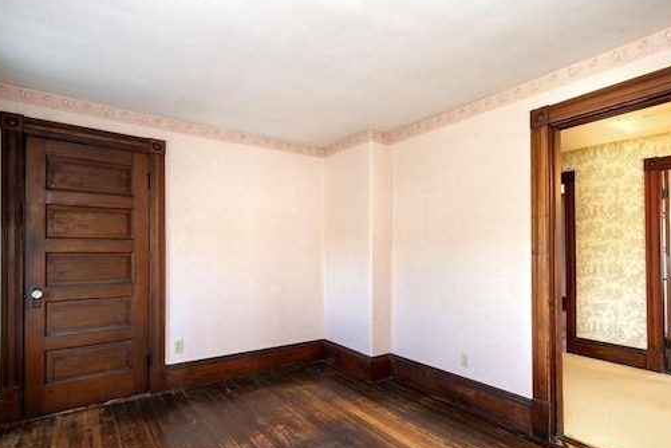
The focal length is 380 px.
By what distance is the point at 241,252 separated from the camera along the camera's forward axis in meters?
4.19

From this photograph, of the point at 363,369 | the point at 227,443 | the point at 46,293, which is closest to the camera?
the point at 227,443

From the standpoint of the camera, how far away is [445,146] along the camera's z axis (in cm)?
344

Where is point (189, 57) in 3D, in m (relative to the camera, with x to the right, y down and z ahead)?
(-0.93, -1.07, 2.55)

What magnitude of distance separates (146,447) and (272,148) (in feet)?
9.75

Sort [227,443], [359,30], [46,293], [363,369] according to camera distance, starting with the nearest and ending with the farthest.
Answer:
[359,30]
[227,443]
[46,293]
[363,369]

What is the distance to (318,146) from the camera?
467 cm

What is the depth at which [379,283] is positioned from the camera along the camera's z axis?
397cm

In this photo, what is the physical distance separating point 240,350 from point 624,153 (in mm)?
4881

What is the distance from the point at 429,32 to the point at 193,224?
2.84 metres

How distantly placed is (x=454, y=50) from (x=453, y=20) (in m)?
0.33

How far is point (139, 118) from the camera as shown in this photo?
370 cm

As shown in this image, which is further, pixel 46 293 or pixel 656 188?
pixel 656 188

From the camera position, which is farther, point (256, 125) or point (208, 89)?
point (256, 125)

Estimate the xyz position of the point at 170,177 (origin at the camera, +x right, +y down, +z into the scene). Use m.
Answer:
(-1.57, -0.44, 3.83)

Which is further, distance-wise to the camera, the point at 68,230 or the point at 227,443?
the point at 68,230

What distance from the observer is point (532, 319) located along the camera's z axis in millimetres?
2660

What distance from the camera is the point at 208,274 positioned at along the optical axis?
3.98 meters

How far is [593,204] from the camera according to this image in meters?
4.50

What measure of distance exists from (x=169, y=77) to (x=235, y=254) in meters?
1.88

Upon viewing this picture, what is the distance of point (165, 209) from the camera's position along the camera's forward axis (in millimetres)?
3781

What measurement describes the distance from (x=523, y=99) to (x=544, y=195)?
75cm

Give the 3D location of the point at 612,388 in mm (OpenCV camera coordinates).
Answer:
(2632, 1557, 3416)
